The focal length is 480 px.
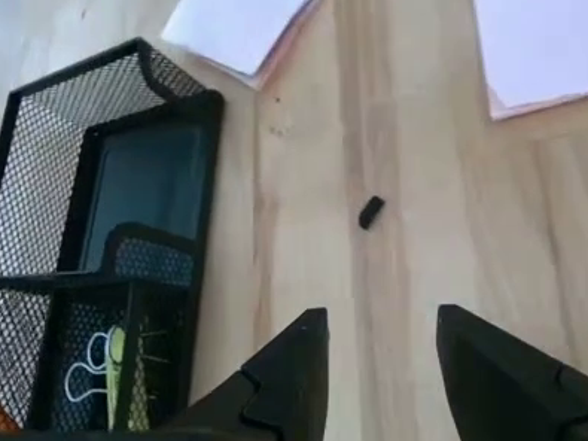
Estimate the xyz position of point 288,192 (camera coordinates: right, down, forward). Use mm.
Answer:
(-2, -12, 212)

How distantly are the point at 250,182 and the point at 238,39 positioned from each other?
78mm

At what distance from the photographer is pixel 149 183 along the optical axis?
0.262 meters

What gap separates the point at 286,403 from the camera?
0.209ft

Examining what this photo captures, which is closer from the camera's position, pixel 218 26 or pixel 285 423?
pixel 285 423

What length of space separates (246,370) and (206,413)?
0.013 m

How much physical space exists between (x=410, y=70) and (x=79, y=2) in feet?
0.936

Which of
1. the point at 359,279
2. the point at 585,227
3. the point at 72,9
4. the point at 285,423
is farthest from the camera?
the point at 72,9

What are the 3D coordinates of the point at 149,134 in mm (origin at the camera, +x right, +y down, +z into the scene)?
(-79, -47, 274)

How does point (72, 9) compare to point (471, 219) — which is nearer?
point (471, 219)

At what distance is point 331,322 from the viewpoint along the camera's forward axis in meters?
0.182

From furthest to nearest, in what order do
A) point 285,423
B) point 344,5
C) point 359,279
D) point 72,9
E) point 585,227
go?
point 72,9
point 344,5
point 359,279
point 585,227
point 285,423

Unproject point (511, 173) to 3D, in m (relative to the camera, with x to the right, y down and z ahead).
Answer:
(0.075, -0.016, 0.160)

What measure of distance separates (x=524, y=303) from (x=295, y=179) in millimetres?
107

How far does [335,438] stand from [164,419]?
80 millimetres

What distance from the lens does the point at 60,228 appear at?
285 millimetres

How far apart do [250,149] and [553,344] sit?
15.3cm

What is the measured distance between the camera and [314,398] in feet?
0.267

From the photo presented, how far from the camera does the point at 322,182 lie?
203 millimetres

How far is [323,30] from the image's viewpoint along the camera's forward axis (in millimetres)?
228

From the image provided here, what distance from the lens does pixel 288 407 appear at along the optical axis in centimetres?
6.3

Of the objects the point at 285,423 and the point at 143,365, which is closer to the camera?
the point at 285,423

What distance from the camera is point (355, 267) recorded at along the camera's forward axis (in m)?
0.183
